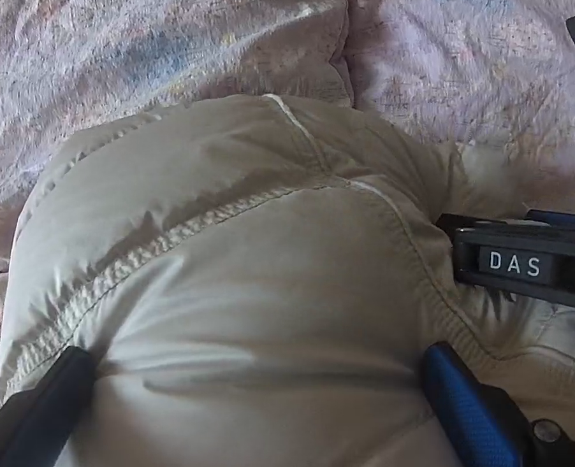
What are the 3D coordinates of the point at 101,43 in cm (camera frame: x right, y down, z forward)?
(-13.1, -13.8, 23.4)

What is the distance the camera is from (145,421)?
85 mm

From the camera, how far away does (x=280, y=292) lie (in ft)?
0.320

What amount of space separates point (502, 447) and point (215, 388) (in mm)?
69

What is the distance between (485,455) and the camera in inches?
2.80

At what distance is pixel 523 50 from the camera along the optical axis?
0.261 m

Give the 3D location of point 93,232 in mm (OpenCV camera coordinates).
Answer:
(-59, 0, 109)

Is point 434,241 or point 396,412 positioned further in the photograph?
point 434,241

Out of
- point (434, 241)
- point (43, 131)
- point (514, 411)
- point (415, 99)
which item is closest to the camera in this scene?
point (514, 411)

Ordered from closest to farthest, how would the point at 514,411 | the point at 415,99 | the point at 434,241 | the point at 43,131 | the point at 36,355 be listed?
the point at 514,411 < the point at 36,355 < the point at 434,241 < the point at 43,131 < the point at 415,99

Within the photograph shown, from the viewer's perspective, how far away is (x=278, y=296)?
3.81 inches

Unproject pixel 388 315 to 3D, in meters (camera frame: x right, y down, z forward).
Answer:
(0.029, 0.023, 0.105)

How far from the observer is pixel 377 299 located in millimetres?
106

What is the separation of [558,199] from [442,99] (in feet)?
0.471

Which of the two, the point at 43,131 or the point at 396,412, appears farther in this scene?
the point at 43,131

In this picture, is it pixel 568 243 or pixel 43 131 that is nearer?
pixel 568 243

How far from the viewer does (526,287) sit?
110 mm

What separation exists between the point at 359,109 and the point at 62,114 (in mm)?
228

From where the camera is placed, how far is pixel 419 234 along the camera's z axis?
0.124m

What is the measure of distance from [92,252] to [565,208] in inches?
14.37

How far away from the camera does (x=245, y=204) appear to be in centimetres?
11.1

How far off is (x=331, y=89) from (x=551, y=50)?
0.204 meters

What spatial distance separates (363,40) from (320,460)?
0.309 m
